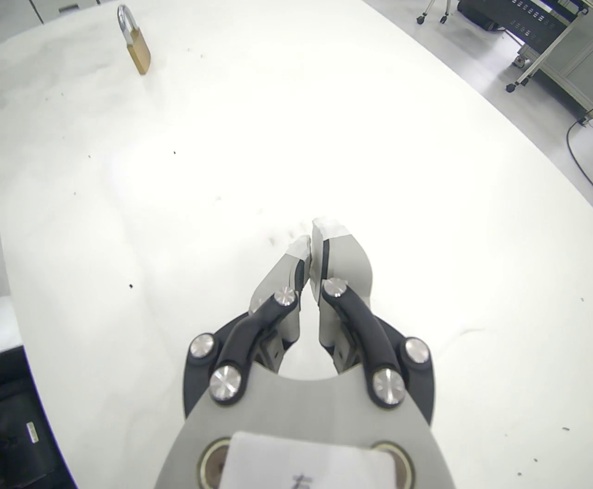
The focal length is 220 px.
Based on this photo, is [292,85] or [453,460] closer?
[453,460]

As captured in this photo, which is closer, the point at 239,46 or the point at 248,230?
the point at 248,230

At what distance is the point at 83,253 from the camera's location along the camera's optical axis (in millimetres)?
170

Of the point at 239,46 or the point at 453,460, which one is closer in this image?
the point at 453,460

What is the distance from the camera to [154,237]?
181mm

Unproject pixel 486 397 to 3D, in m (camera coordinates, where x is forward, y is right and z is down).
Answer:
(0.166, 0.148, 0.132)

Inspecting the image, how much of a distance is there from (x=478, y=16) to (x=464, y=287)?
3474 mm

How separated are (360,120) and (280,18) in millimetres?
240

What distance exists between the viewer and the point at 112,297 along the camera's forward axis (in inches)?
6.33

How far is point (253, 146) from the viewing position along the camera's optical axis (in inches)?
9.00

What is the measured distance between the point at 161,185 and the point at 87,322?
125 millimetres

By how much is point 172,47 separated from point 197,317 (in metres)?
0.346

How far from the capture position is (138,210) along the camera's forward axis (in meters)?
0.188

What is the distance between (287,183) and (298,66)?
0.188m

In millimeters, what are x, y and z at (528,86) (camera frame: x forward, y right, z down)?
(1747, 1941, -1272)

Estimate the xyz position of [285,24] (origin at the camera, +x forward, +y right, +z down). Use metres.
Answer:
(0.326, -0.026, -0.324)

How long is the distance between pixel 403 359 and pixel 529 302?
0.235 m

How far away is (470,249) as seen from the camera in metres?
0.215

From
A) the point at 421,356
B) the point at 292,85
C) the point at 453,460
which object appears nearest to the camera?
the point at 421,356

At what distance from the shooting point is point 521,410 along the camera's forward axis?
0.542ft

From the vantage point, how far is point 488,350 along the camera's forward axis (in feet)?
0.593

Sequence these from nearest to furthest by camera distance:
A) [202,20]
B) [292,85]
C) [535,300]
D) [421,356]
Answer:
[421,356]
[535,300]
[292,85]
[202,20]

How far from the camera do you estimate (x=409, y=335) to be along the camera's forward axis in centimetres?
17.8
